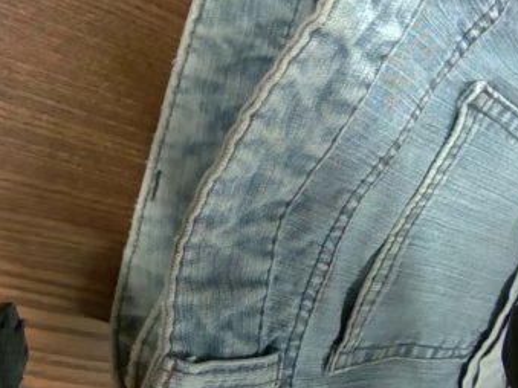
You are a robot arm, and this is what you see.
Q1. In the camera's view, which way, right or left, should the pocket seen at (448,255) be pushed to move it toward the gripper?
A1. left

Q2. Should a rope on the pocket be pulled leftwards to centre it in the frame?
A2. yes

